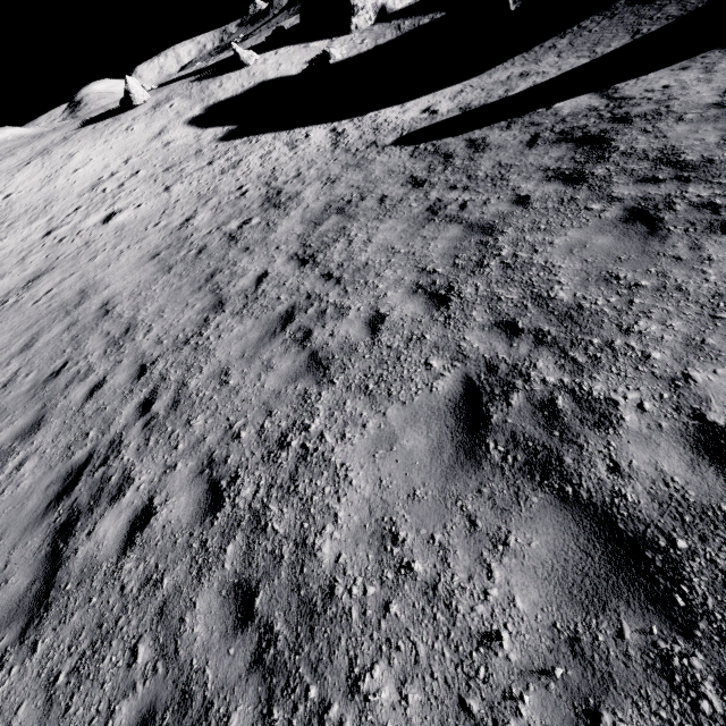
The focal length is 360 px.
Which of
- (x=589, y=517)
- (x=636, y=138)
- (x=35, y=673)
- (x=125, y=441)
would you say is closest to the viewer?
(x=589, y=517)

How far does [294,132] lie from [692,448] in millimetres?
23075

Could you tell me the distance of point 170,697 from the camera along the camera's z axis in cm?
292

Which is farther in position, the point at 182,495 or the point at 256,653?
the point at 182,495

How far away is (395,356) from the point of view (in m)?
4.97

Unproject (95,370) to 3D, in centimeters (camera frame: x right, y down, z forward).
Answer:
(-574, 16, 779)

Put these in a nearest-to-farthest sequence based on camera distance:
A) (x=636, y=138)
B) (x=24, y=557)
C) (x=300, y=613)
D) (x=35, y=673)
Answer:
(x=300, y=613), (x=35, y=673), (x=24, y=557), (x=636, y=138)

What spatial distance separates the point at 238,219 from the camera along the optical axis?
12.5 metres

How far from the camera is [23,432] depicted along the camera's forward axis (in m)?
6.88

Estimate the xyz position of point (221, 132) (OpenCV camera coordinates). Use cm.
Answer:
(-895, -1463, 2300)

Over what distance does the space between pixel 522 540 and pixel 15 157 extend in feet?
138

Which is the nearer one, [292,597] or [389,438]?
[292,597]

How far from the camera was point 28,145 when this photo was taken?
3031 centimetres

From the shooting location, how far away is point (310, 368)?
5441 mm

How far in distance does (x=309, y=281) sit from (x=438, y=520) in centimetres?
572

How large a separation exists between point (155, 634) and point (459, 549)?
288 centimetres

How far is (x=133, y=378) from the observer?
702 centimetres

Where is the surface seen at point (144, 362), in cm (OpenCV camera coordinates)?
(-441, -1, 733)

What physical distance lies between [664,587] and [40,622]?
5741 millimetres

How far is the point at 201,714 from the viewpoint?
276 cm

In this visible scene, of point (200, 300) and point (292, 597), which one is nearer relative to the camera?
point (292, 597)

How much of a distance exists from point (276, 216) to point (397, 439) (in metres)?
10.0

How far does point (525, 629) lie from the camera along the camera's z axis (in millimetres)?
2447
